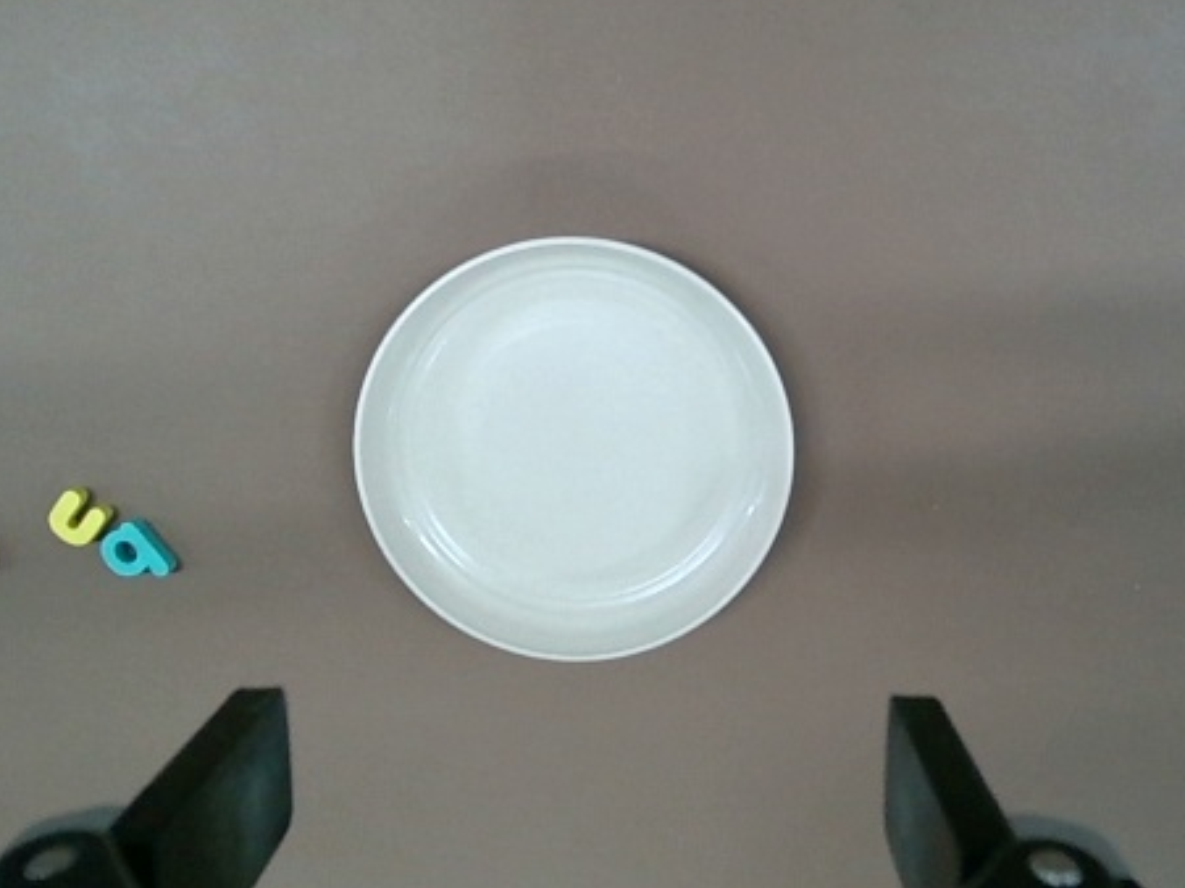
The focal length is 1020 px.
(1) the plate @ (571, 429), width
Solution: 198 mm.
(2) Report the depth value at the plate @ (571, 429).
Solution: 480 mm.
